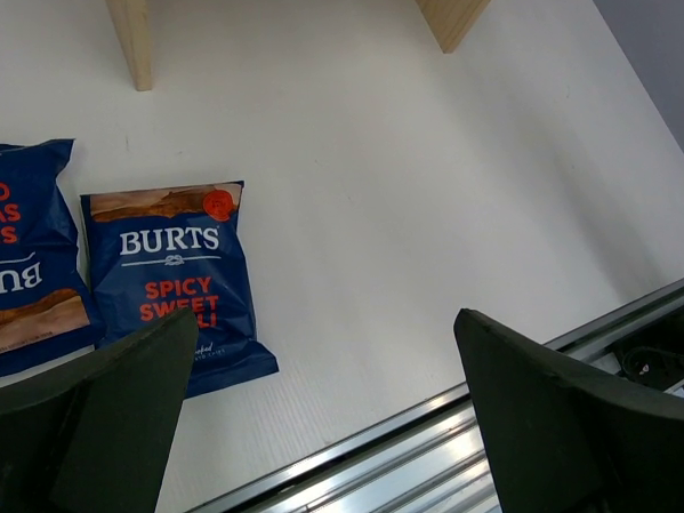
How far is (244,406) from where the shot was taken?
36.7cm

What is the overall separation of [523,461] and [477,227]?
433 millimetres

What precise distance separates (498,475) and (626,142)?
2.284 feet

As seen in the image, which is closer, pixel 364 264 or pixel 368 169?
pixel 364 264

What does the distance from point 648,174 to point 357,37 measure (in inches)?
18.12

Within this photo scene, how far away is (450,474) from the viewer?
0.402m

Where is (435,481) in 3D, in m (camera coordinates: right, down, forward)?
(0.084, 0.202, 0.396)

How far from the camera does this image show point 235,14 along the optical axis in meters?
0.501

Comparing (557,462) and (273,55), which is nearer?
(557,462)

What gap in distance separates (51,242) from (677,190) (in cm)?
79.1

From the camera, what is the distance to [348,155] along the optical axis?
486 millimetres

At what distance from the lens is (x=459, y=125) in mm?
555

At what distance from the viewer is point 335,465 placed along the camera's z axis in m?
0.377

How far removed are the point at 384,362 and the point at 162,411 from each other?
32.1 centimetres

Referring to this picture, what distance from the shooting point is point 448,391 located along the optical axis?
43.2cm

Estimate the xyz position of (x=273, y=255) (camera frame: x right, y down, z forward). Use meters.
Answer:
(-0.065, -0.001, 0.420)

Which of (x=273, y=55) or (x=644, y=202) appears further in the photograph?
(x=644, y=202)

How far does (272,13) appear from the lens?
0.519 m

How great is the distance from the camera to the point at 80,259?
359 mm

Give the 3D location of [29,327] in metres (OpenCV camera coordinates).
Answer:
(-0.222, 0.050, 0.308)

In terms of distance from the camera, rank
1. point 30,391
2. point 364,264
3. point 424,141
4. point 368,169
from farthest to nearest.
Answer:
point 424,141
point 368,169
point 364,264
point 30,391

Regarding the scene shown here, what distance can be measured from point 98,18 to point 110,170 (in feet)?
0.568

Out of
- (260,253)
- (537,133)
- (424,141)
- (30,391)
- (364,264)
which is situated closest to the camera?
(30,391)
